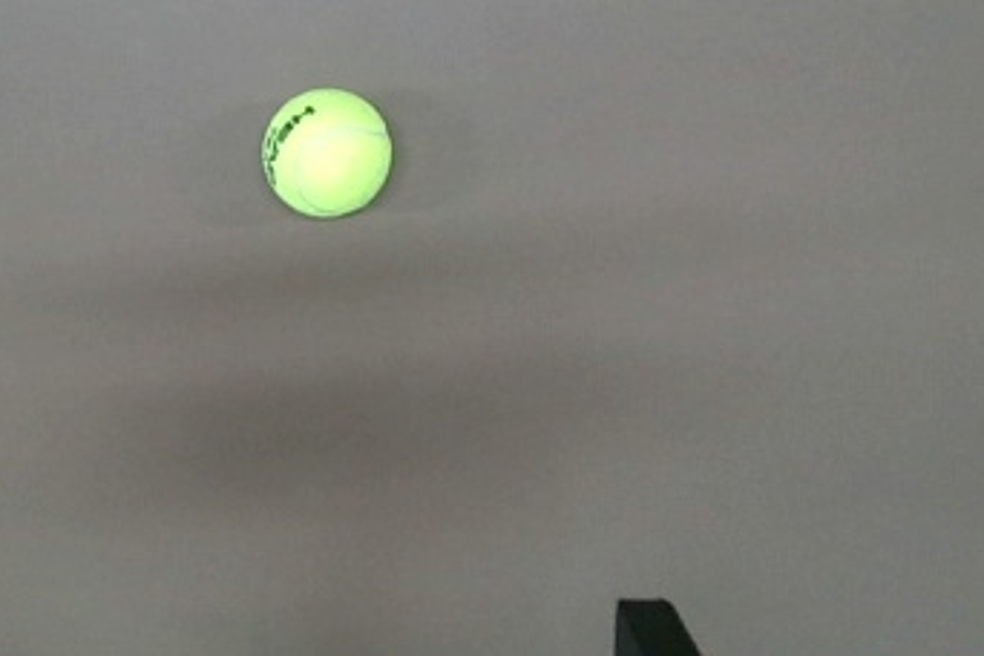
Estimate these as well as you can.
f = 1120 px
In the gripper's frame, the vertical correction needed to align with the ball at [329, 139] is 5.6 cm up.
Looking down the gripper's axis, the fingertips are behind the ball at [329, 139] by 39.1 cm.
